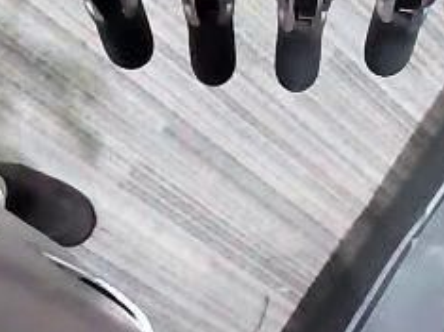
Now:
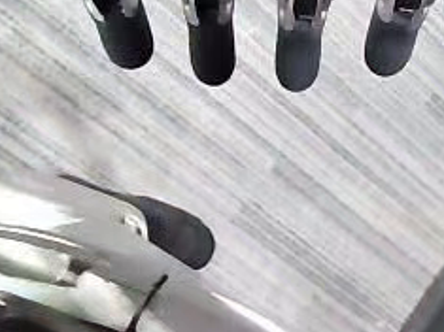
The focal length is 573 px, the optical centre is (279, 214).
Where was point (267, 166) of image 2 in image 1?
[158, 127]
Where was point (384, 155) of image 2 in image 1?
[285, 115]
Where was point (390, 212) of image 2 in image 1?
[292, 174]
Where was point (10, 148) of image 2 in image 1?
out of view
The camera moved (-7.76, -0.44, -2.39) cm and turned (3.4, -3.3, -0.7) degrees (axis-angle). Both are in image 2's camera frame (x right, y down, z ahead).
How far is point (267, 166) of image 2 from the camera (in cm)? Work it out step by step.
Same point in image 1: (158, 127)
Lens distortion: small
Without the rotation = (158, 127) rotated by (-3.4, 3.3, 0.7) degrees = (194, 161)
Shift in x = 194 − 267 = -73 px
Pixels from centre = 194 − 279 = -85 px
Depth = (focal length × move right − pixels from centre × move ahead) ÷ shift = (573 × (-7.76) − (-85) × (-2.39)) ÷ (-73) = (-4446.48 − 203.15) ÷ (-73) = -4649.63 ÷ (-73) = 63.7 cm
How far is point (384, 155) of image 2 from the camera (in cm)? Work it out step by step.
Same point in image 1: (285, 115)
Lens distortion: small
Without the rotation = (285, 115) rotated by (-3.4, 3.3, 0.7) degrees = (319, 150)
Shift in x = 319 − 384 = -65 px
Pixels from centre = 319 − 279 = 40 px
Depth = (focal length × move right − pixels from centre × move ahead) ÷ shift = (573 × (-7.76) − 40 × (-2.39)) ÷ (-65) = (-4446.48 − (-95.6)) ÷ (-65) = -4350.88 ÷ (-65) = 66.9 cm
